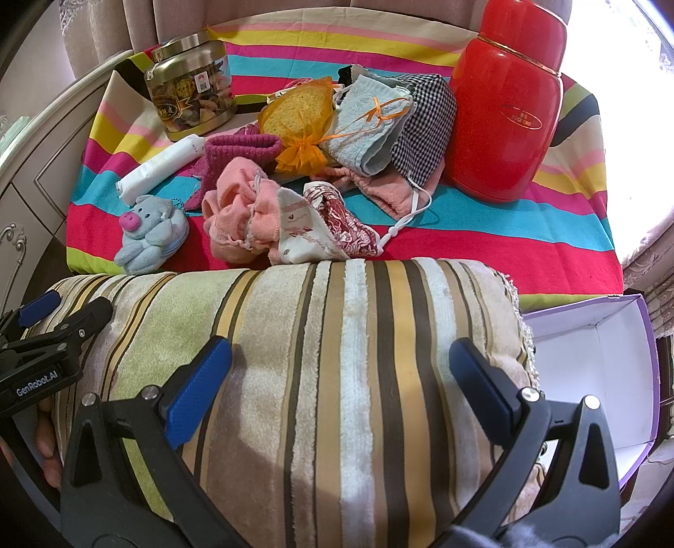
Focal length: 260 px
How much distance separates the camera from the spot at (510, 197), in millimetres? 238
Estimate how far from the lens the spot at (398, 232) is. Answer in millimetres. 230
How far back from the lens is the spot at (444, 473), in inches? 2.8
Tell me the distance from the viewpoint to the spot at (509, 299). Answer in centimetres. 14.0
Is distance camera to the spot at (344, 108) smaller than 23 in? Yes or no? Yes.
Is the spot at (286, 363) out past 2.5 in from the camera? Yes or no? Yes.
